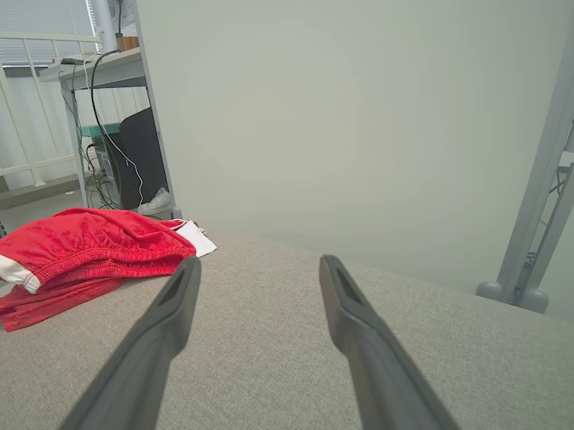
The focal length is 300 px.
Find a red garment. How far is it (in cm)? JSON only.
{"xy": [68, 257], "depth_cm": 35.6}
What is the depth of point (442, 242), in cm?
59.1
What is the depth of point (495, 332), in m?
0.278
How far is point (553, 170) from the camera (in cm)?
45.1
